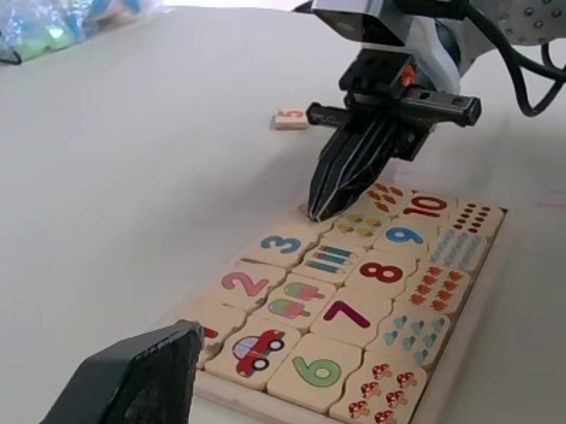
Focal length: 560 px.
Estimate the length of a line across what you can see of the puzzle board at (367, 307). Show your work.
Physical span ~ 12.2 cm
Edge pixels: (238, 258), (469, 347)
Span in the image = sqrt((469 - 238)**2 + (347 - 258)**2) = 248 px
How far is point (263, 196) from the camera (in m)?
0.347
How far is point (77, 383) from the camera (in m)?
0.068
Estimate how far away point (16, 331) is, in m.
0.245
